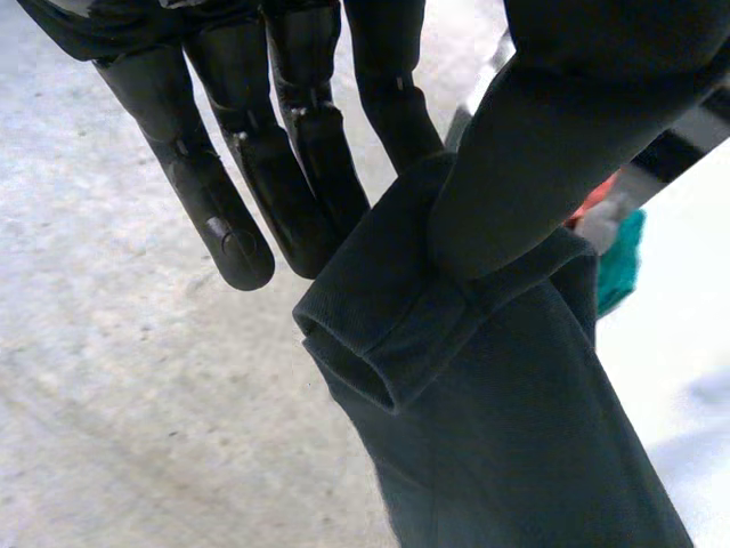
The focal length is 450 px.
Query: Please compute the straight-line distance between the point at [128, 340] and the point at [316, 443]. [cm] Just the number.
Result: 35.6
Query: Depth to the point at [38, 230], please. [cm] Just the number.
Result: 77.7
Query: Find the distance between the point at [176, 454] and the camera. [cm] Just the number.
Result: 67.1
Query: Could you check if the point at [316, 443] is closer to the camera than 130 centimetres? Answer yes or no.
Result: Yes.
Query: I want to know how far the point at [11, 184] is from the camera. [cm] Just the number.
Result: 80.4
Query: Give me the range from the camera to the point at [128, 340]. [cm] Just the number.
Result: 73.3
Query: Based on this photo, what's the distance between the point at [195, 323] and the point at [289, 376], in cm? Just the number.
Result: 19.0
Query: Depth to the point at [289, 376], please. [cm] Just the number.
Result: 80.3
